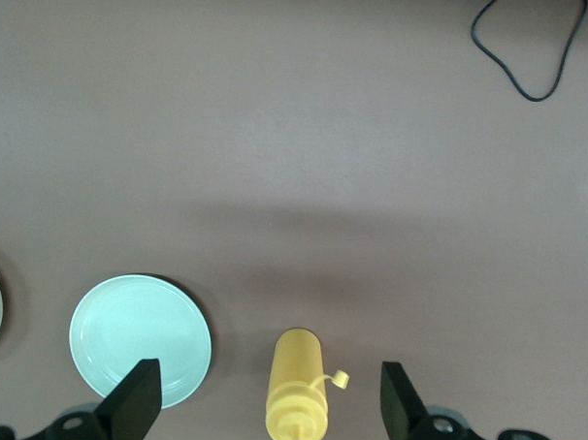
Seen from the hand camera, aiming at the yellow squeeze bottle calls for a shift down.
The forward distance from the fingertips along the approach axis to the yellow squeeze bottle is 181 mm.
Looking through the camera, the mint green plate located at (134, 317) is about 524 mm away.
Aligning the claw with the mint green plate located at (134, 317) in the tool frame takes 217 mm left and 98 mm down.
